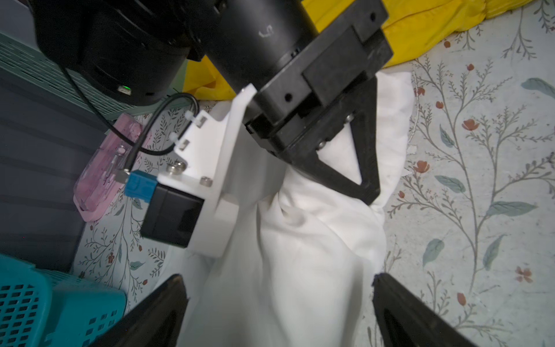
Roughly how far is the white shorts near x=300, y=255 from the surface at x=402, y=43 in the actual scene? Report lengths in m.
=> roughly 0.253 metres
Roughly how far is the surface at x=303, y=72 from the surface at x=340, y=226 in the actual scene? Report lengths in m.
=> roughly 0.083 metres
Roughly how far is the surface at x=340, y=141 from the surface at x=440, y=93 in the actual scene? Report lengths in m.
=> roughly 0.169 metres
